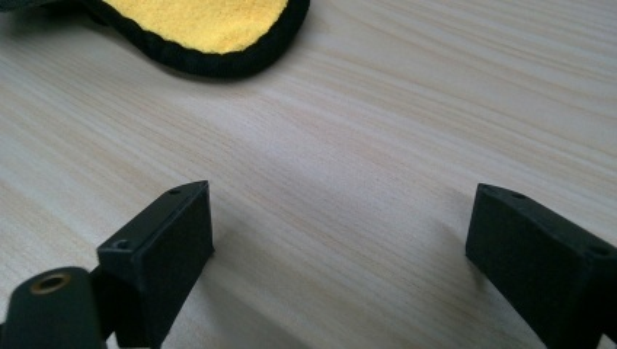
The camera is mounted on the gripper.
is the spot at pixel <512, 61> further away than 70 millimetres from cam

yes

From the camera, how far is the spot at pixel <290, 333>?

around 89 millimetres

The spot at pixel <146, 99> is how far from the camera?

around 131 millimetres

